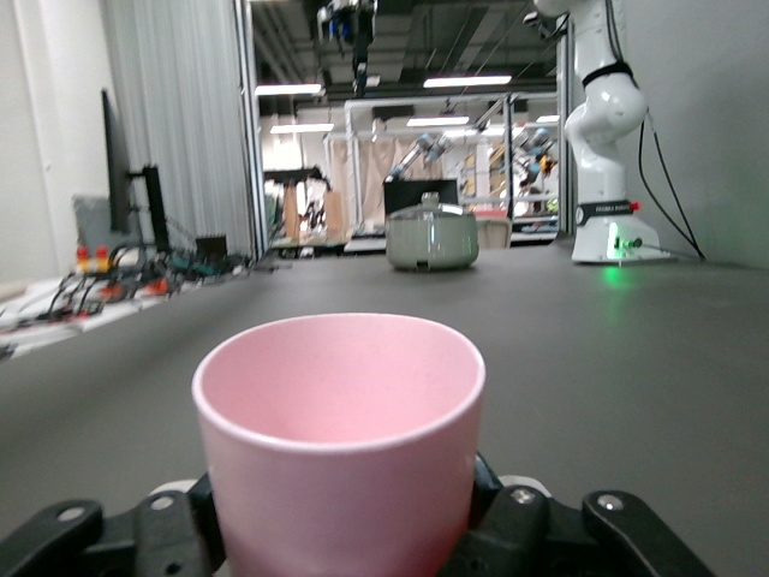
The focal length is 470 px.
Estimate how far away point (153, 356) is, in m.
0.52
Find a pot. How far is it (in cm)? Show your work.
Position in the image: (430, 235)
Edge pixels: (386, 231), (476, 231)
Size in pixels = 476 − 386 = 90 px
Physical size ≈ 23.3 cm
Depth = focal length × physical size ÷ size in pixels = 470 × 23.3 ÷ 90 = 121.7 cm
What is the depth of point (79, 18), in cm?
250.3
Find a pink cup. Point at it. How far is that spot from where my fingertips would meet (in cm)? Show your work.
Where the fingertips would meet: pixel (359, 469), depth ≈ 16.4 cm
Pink cup: pixel (340, 420), depth ≈ 14.4 cm
Ahead = object depth − fingertip depth = 14.4 − 16.4 = -2.0 cm
Right of the fingertips ≈ -0.4 cm
Down from the fingertips ≈ -2.3 cm
Straight-line distance = √(ahead² + right² + down²) = √((-2.0)² + (-0.4)² + (-2.3)²) = 3.1 cm
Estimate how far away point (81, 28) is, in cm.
250.8
